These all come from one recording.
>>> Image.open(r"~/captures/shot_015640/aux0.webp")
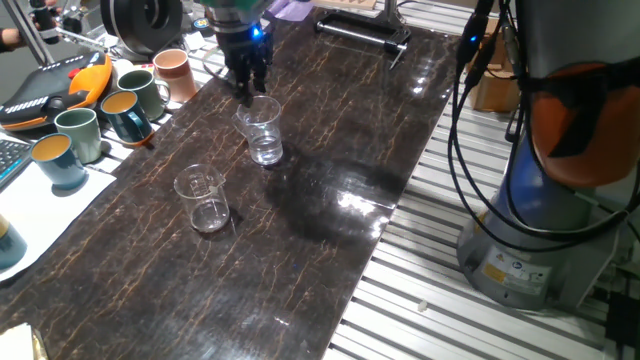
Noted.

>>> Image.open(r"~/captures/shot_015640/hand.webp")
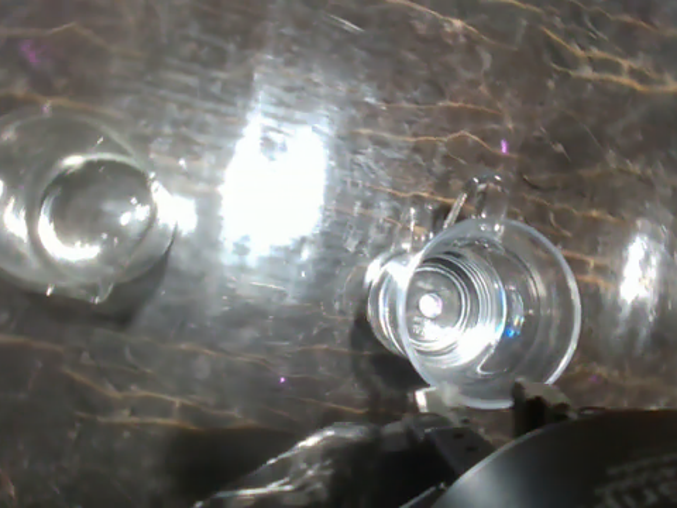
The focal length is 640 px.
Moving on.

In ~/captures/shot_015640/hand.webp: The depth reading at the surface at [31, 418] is 39 cm.
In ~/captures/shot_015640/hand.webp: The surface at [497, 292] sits 38 cm from the camera.
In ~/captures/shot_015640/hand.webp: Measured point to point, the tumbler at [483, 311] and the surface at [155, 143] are 23 cm apart.
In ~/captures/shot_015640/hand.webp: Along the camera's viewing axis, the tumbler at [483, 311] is 40 cm out.
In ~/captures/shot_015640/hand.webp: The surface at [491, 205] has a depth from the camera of 44 cm.
